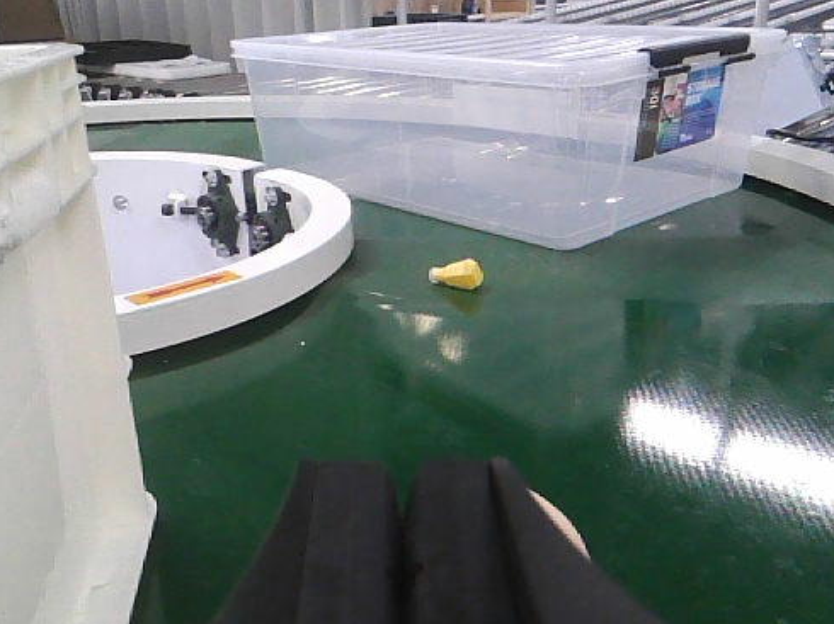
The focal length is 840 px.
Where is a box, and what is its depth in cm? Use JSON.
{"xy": [513, 130], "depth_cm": 79.3}
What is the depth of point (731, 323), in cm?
62.4
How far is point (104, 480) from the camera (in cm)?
38.0
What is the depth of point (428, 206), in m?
0.923
